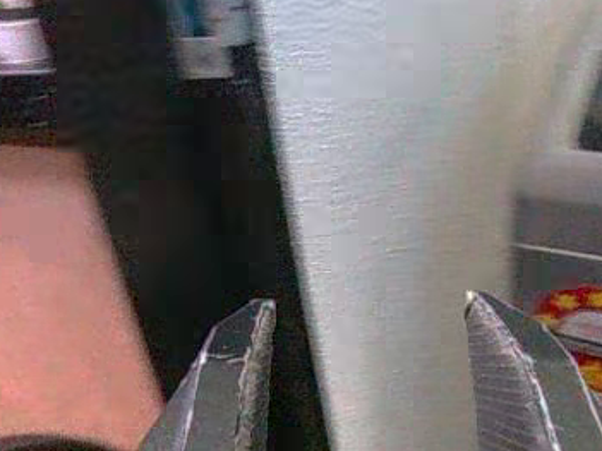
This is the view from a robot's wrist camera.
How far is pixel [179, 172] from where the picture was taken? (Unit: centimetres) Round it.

39 centimetres

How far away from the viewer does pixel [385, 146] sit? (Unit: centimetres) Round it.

51 centimetres

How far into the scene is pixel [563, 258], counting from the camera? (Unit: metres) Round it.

0.39 metres

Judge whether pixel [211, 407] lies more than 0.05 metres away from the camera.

yes

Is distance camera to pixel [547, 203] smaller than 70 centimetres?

yes

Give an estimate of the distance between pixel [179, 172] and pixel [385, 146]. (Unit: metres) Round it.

0.17 metres

